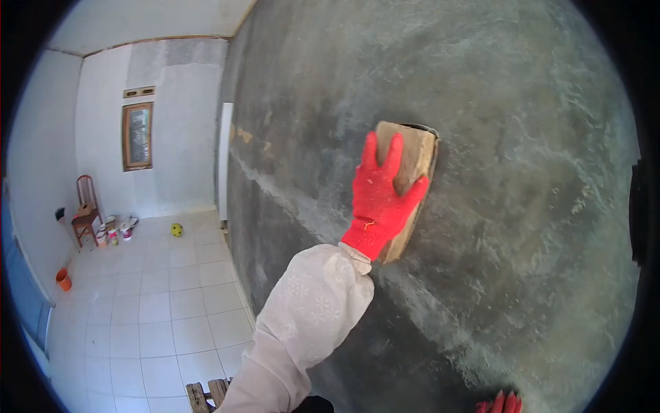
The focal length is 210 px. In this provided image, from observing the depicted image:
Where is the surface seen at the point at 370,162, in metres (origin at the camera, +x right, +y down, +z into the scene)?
(0.069, -0.076, 0.307)

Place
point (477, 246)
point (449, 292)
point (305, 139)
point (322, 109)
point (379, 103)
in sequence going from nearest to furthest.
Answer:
point (477, 246) → point (449, 292) → point (379, 103) → point (322, 109) → point (305, 139)

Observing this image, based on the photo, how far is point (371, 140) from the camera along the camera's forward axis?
1.022ft

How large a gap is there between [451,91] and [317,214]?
17.62 inches

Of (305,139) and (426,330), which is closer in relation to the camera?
(426,330)

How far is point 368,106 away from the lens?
1.241 feet

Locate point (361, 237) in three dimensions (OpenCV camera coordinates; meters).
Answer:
(0.052, 0.034, 0.288)

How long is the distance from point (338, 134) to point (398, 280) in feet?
1.124

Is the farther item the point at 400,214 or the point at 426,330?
the point at 426,330

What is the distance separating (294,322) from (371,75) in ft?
1.484

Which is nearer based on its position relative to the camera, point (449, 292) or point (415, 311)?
point (449, 292)

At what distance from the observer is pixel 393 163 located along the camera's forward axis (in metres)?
0.285

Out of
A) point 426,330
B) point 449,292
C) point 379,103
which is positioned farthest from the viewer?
point 379,103

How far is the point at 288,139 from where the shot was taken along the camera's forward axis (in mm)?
690

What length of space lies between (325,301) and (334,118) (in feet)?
1.317

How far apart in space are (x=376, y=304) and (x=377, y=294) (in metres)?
0.027

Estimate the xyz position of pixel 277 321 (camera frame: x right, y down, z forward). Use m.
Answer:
(-0.062, 0.143, 0.248)

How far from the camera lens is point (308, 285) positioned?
27.7cm

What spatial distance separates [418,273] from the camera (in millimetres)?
329

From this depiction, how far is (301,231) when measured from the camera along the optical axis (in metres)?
0.669

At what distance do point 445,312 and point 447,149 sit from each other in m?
0.262

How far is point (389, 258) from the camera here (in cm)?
33.6

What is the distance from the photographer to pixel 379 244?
292 mm
